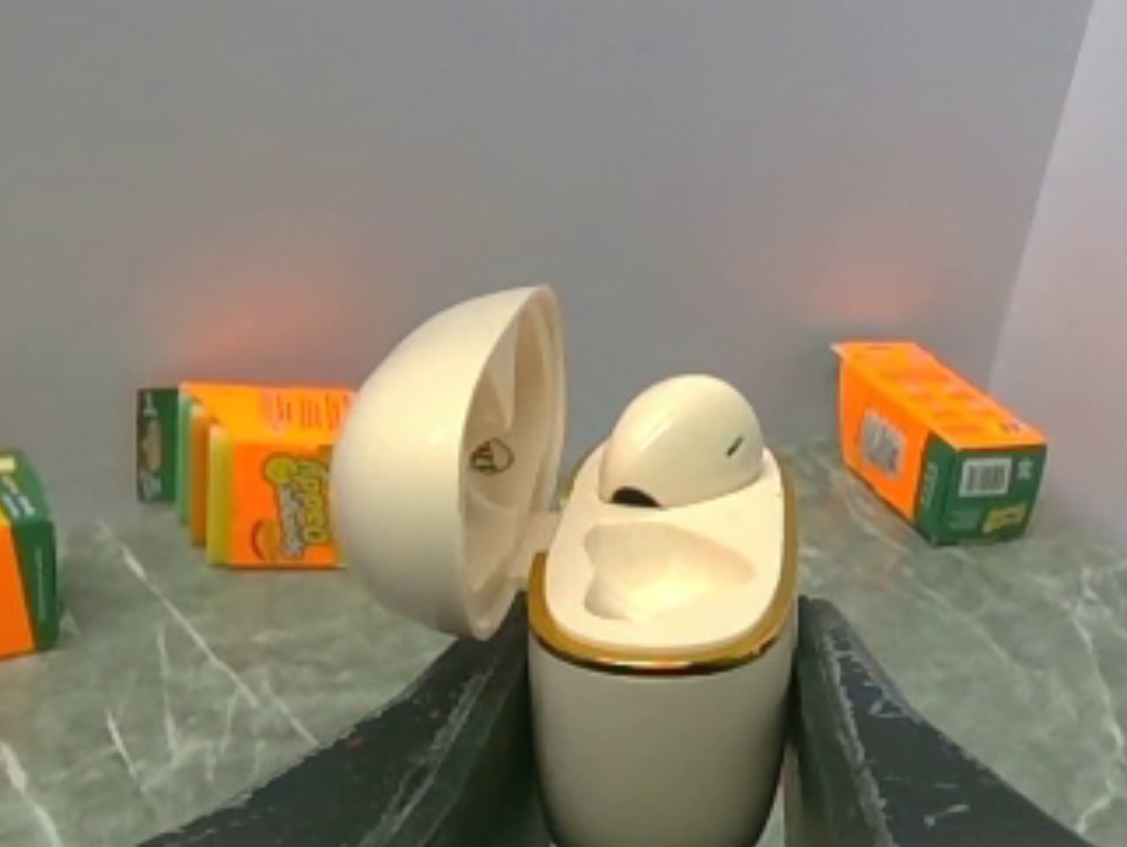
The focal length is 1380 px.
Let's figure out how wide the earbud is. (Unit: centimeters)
About 1.5cm.
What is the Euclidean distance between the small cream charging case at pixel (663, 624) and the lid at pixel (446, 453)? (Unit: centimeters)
About 2.3cm.
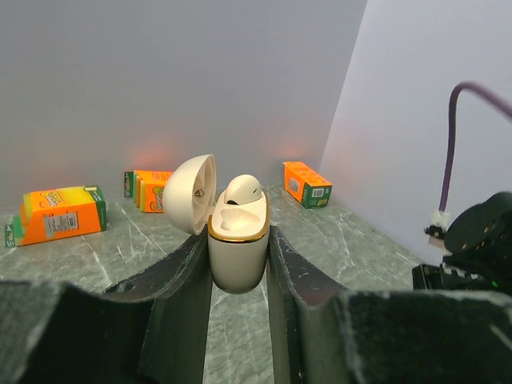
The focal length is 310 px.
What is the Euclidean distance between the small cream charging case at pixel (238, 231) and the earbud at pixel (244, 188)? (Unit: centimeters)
About 2.7cm.
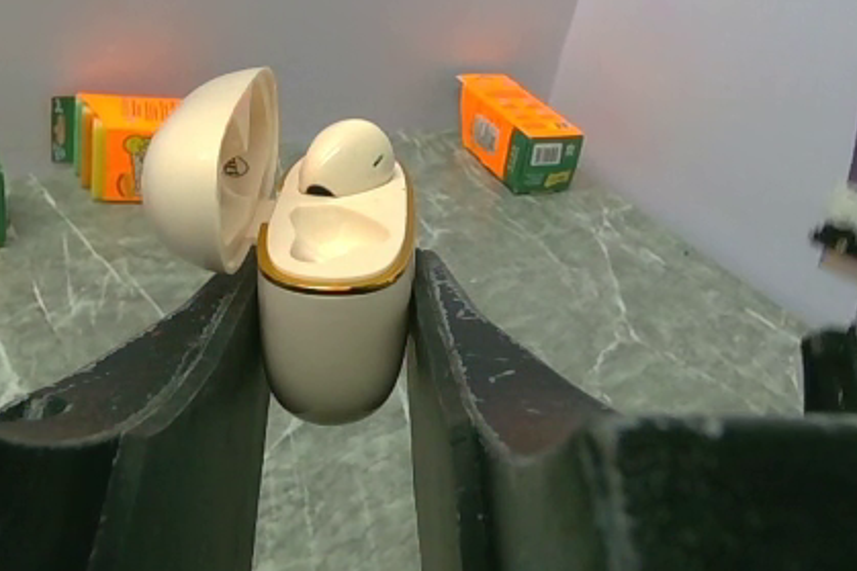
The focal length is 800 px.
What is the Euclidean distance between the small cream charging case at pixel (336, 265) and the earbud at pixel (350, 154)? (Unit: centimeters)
About 2.7cm.
